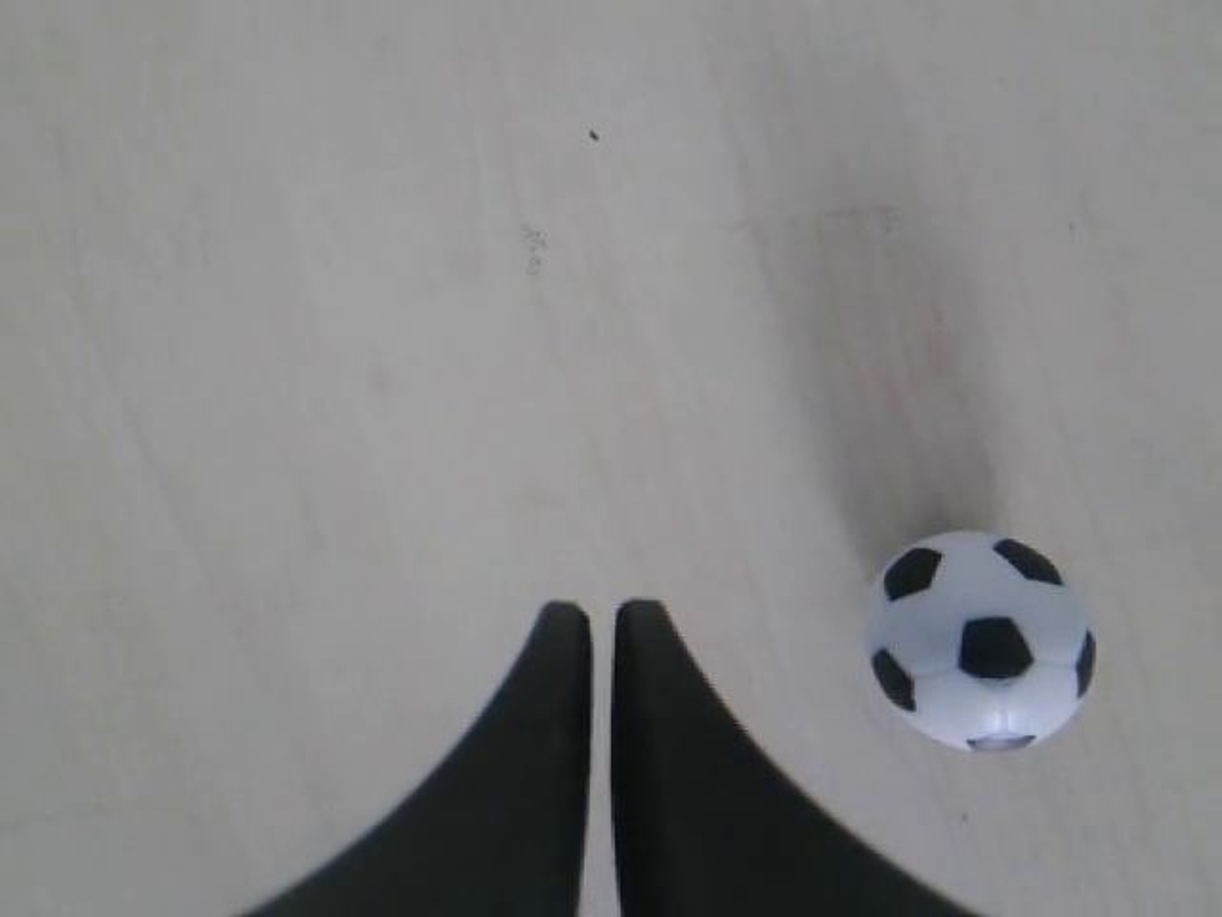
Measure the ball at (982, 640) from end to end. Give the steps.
Physical size ≈ 3.4 cm
Opposite edges: (982, 532), (982, 751)
Size in pixels = 751 - 532 = 219 px
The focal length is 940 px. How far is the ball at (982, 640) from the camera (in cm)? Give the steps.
Distance = focal length · physical size / size in pixels = 940 · 3.4 / 219 = 14.6 cm
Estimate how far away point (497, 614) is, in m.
0.186
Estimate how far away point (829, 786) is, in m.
0.181
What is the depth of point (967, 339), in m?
0.171
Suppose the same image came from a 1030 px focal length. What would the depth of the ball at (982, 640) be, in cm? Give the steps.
Distance = focal length · physical size / size in pixels = 1030 · 3.4 / 219 = 16.0 cm
